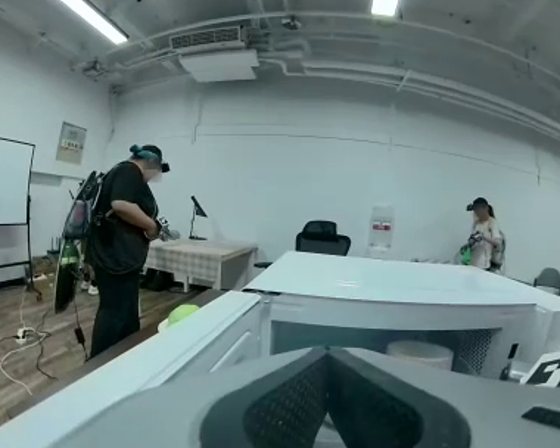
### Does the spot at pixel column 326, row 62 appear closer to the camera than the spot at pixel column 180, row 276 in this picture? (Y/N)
Y.

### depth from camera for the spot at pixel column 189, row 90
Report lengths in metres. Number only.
3.15

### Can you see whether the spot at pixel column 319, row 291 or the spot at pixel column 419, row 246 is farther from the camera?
spot at pixel column 419, row 246

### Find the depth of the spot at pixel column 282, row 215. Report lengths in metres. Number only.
2.80

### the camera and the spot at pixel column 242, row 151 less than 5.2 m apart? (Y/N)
Y.

